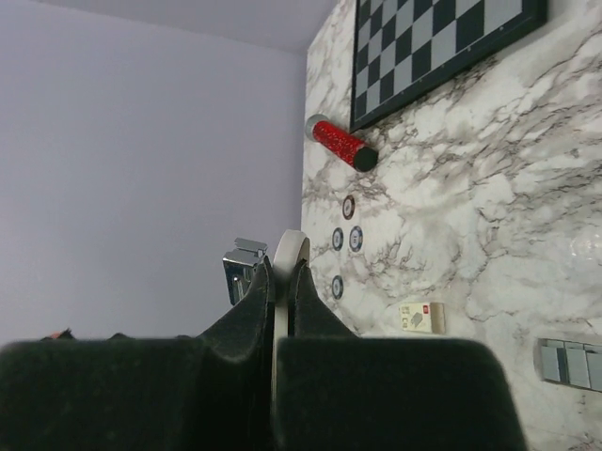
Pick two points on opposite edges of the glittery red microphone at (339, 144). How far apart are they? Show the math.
Real size ~ 3.4 cm
Edges: (335, 152), (347, 133)
Size in pixels = sqrt((347 - 335)**2 + (152 - 133)**2) = 22 px
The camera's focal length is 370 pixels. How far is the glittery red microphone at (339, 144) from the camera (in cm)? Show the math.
Depth = focal length * real size / size in pixels = 370 * 3.4 / 22 = 57.2 cm
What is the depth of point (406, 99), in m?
0.42
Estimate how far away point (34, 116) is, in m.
0.72
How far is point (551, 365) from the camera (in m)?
0.25
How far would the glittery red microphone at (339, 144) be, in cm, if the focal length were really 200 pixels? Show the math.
Depth = focal length * real size / size in pixels = 200 * 3.4 / 22 = 30.9 cm
